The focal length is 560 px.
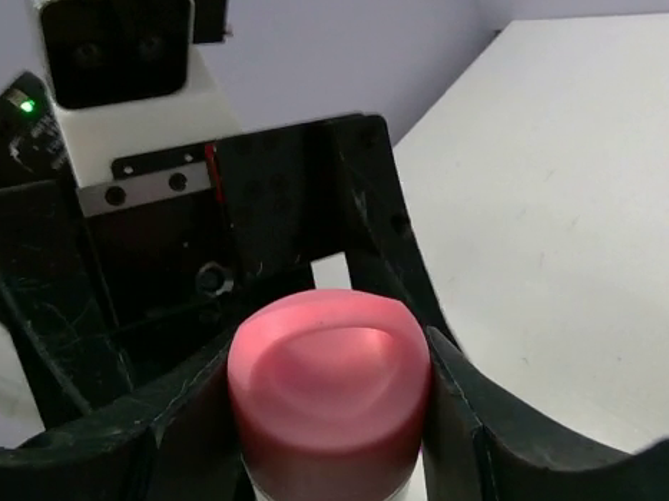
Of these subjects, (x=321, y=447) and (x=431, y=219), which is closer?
(x=321, y=447)

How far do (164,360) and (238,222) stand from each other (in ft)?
0.17

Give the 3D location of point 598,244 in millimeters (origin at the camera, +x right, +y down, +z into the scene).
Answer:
(245, -6, 512)

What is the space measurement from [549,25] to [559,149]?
286mm

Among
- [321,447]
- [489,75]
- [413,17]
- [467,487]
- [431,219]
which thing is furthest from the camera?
[413,17]

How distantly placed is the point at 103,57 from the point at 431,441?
14.4cm

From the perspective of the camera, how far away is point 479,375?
104 mm

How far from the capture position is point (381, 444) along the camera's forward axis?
0.11 metres

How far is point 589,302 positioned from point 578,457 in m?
0.46

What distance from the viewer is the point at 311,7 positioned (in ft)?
2.64

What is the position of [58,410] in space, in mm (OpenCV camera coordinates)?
(-82, 47, 166)

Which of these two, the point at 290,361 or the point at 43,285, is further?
the point at 43,285

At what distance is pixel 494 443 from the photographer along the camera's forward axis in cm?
7.2

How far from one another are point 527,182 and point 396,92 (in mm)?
348

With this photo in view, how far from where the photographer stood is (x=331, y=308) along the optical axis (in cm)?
12.0

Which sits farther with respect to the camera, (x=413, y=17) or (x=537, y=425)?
(x=413, y=17)

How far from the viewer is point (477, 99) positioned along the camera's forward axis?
80.1cm

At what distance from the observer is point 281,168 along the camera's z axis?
19.8 centimetres

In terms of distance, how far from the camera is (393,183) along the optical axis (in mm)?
198

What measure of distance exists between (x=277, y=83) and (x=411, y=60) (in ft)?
0.76

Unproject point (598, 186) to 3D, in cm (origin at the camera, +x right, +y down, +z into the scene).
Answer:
(26.5, -6.4, 55.6)

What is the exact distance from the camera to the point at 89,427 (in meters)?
0.08

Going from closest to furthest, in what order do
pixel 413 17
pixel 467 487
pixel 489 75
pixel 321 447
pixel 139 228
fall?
pixel 467 487 < pixel 321 447 < pixel 139 228 < pixel 489 75 < pixel 413 17
